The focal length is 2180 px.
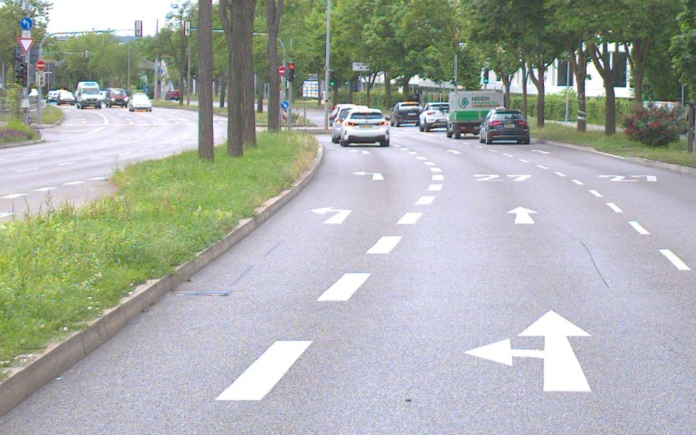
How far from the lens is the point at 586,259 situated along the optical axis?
75.4ft

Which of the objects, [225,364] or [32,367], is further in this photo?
[225,364]

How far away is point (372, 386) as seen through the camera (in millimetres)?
12519

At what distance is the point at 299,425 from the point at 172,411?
0.90 meters

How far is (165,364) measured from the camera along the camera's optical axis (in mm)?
13668

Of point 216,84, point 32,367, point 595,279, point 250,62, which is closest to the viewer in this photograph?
point 32,367

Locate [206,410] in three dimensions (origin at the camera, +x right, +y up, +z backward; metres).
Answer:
(-0.75, -1.02, -11.64)

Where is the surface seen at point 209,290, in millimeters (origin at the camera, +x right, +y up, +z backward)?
(-1198, -629, -19043)

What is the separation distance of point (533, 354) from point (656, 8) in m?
61.4

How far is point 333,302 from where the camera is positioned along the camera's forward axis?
17.7 metres

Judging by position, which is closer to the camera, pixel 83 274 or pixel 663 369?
pixel 663 369

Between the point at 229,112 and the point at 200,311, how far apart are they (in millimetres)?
28486

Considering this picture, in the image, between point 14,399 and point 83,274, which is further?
point 83,274

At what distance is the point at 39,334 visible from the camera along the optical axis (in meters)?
13.2

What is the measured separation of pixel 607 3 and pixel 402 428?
215ft

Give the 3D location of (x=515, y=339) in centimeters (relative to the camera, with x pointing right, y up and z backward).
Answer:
(115, -83, -1501)

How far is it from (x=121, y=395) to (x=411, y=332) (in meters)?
3.71

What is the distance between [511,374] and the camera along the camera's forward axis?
512 inches

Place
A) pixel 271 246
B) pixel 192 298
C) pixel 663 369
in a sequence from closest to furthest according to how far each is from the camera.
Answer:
1. pixel 663 369
2. pixel 192 298
3. pixel 271 246

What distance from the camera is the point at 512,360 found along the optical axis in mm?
13834

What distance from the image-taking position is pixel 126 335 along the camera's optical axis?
1493 centimetres

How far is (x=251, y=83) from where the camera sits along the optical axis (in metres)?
54.1

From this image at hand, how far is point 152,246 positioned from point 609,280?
4.32 metres
